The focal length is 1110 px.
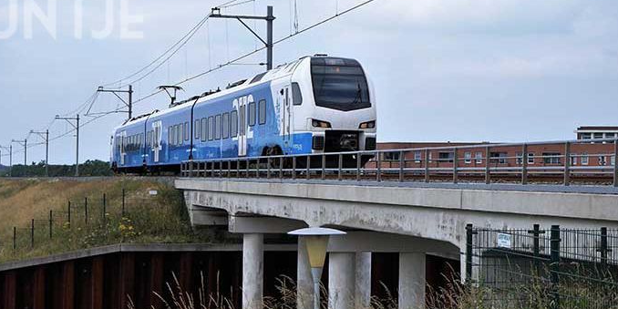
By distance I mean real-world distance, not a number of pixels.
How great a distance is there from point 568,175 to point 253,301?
17.9m

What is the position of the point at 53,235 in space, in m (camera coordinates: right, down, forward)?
(-9.07, 2.88, 39.15)

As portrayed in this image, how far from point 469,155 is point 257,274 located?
47.0ft

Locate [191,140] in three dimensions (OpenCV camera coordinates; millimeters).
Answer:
(-4416, -516, 41670)

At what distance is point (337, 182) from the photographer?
73.7 feet

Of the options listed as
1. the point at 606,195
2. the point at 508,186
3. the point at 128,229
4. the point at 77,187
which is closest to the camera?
the point at 606,195

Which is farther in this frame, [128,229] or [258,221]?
[128,229]

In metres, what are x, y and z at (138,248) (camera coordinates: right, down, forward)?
(-5.36, 2.94, 34.63)

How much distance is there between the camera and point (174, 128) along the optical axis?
1768 inches

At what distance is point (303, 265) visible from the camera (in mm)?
29783

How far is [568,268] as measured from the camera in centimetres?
1170

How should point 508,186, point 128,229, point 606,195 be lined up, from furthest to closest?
point 128,229
point 508,186
point 606,195

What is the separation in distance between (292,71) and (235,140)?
5808 mm

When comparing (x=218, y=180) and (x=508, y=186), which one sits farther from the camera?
(x=218, y=180)

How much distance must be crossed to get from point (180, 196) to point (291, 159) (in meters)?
11.8

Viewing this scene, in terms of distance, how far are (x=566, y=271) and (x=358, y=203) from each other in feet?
31.8

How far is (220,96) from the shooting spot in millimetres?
37373

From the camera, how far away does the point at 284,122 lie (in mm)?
29557

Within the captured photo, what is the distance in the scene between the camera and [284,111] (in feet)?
97.1

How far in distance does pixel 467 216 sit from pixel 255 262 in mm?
15424

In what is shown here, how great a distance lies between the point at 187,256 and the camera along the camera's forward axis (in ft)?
115

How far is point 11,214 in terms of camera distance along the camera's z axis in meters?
49.6
